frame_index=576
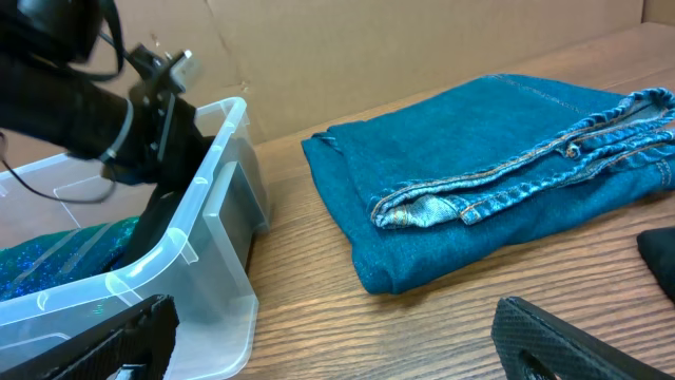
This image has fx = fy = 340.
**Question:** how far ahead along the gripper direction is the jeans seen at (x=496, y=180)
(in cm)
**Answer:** 18.8

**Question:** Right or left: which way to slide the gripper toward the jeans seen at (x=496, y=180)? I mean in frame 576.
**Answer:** right

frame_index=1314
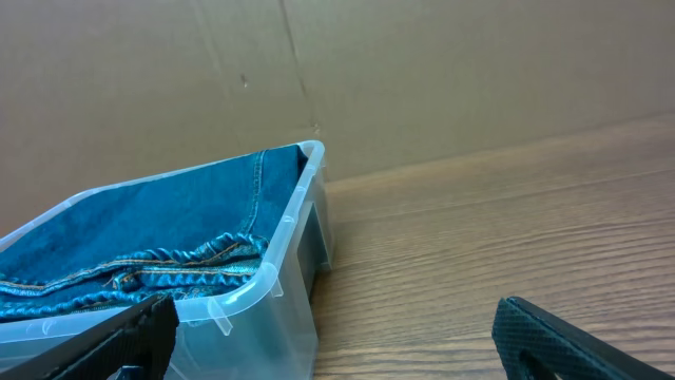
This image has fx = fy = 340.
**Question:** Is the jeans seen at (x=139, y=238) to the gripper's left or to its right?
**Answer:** left

